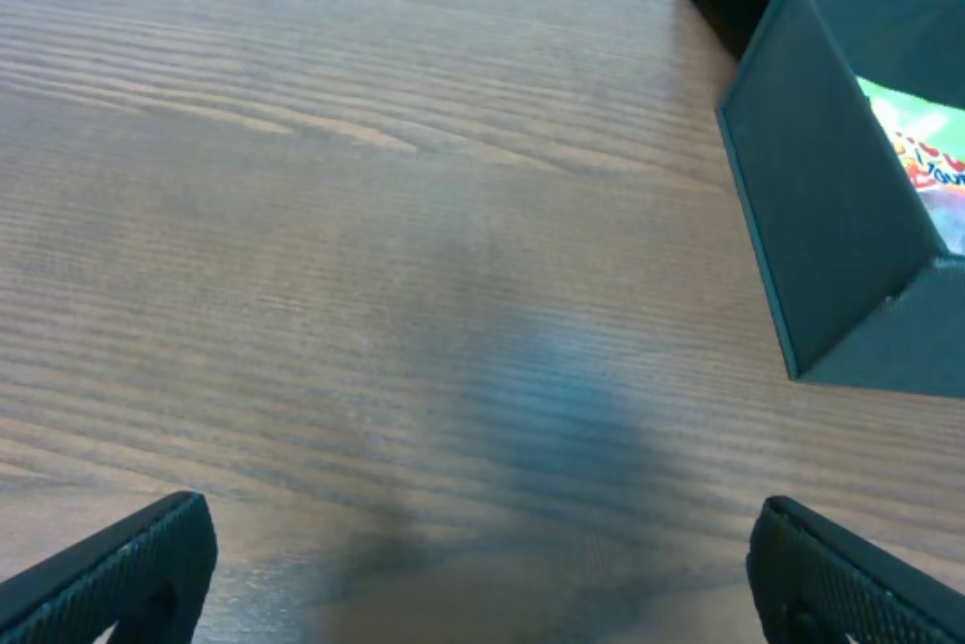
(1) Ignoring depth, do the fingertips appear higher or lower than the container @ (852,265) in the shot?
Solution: lower
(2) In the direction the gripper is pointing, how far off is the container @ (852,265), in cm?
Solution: 12.8 centimeters
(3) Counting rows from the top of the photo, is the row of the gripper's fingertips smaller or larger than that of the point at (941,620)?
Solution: smaller
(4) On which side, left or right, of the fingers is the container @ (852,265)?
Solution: right
